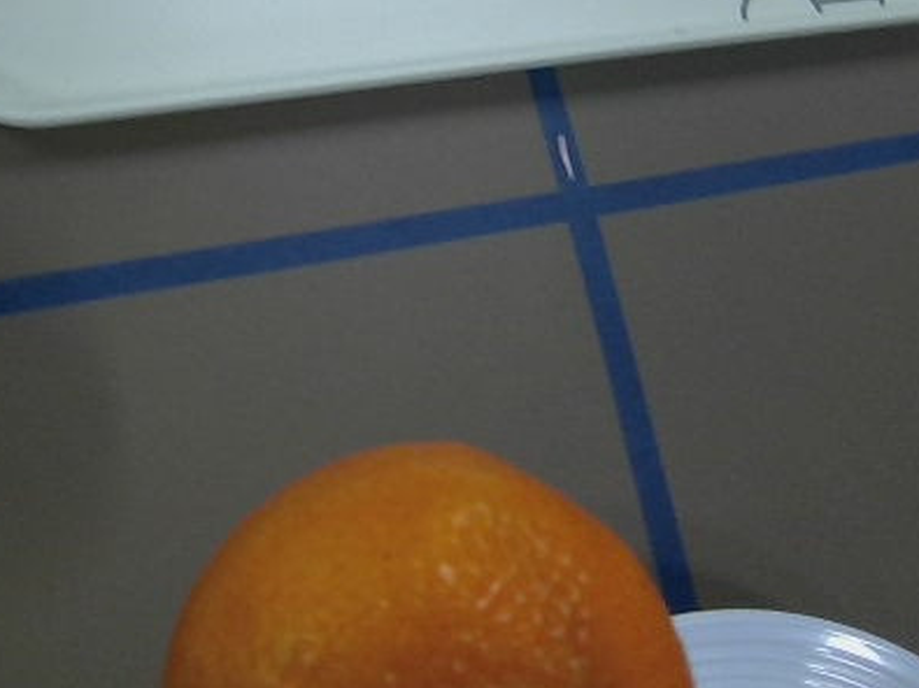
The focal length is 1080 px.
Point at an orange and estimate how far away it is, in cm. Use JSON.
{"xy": [419, 605], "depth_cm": 13.0}
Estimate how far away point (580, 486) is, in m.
0.308
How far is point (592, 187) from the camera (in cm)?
33.7
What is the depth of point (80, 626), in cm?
27.5
